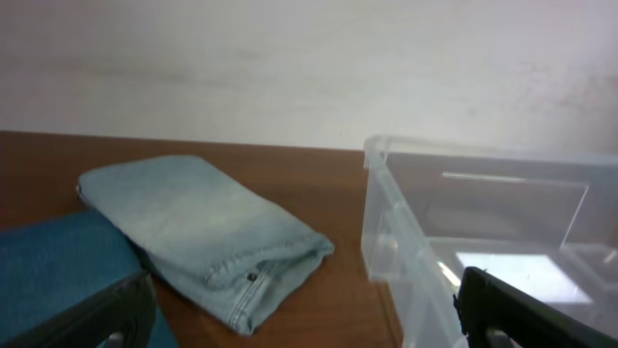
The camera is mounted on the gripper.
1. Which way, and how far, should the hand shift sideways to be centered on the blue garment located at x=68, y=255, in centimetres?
left 20.5
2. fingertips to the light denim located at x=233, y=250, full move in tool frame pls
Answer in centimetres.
left 7.1, down 11.9 and forward 16.0
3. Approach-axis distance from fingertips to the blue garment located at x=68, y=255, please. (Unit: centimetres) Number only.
13.5
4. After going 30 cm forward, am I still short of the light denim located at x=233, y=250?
Nope
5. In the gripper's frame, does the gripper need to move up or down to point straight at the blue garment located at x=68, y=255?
down
